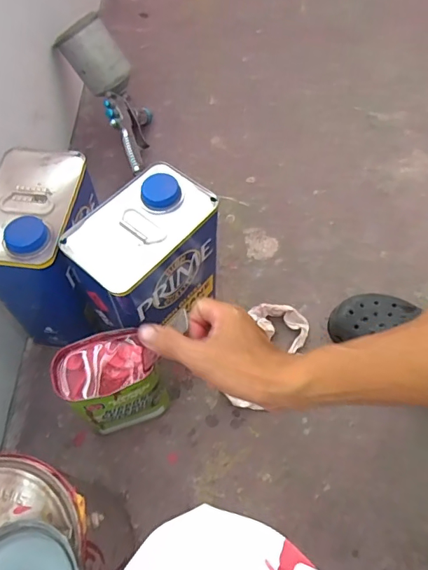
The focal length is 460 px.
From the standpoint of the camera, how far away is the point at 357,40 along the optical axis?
3.545ft

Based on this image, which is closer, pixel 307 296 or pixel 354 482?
pixel 354 482

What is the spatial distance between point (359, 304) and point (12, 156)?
0.52m

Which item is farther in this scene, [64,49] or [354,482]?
[64,49]

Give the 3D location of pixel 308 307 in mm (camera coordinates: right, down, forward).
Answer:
(150, 36, 731)

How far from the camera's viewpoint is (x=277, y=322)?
27.91 inches

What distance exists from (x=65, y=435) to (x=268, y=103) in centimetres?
74.9

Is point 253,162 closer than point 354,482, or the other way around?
point 354,482

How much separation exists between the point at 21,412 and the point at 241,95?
29.83 inches

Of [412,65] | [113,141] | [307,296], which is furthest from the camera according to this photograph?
[412,65]

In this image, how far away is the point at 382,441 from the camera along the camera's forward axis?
0.62 meters

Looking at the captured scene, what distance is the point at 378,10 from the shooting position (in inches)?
45.09

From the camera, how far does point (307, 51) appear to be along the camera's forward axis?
3.450 ft

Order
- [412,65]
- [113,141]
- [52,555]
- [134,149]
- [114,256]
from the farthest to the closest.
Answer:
1. [412,65]
2. [113,141]
3. [134,149]
4. [114,256]
5. [52,555]

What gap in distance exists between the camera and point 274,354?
0.41 metres

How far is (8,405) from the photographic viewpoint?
66.9cm

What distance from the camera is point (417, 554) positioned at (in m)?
0.57

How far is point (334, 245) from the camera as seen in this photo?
0.79m

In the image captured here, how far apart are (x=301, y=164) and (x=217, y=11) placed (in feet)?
1.83

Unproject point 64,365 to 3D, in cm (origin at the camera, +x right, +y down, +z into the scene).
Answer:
(-16.5, 8.9, 50.8)

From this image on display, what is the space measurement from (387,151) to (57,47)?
65.2 cm

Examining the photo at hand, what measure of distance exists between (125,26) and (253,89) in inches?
15.06

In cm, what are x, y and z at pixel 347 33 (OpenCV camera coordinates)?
(32.5, -61.4, 109.4)
